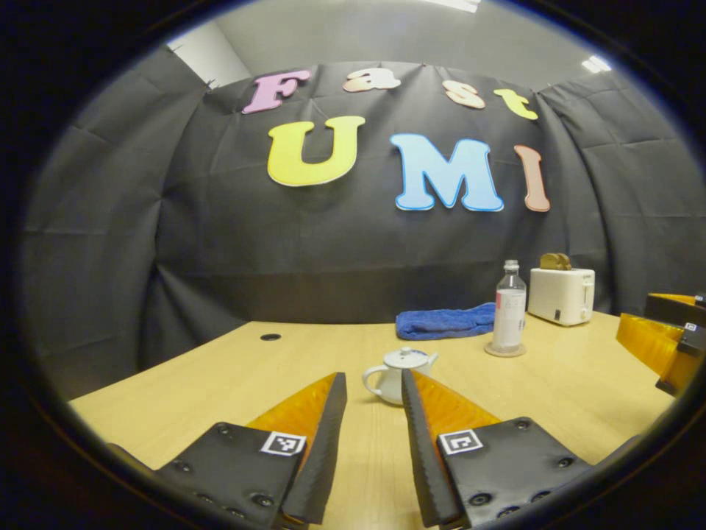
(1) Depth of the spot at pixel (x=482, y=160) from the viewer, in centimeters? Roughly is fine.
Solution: about 64cm
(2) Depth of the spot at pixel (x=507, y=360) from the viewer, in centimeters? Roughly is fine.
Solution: about 35cm
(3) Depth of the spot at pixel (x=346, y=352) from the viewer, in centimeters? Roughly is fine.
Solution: about 48cm
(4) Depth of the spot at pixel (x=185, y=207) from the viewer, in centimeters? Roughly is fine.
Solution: about 75cm
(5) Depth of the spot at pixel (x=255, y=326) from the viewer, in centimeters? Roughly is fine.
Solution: about 70cm
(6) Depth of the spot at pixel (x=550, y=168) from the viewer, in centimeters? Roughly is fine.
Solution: about 59cm
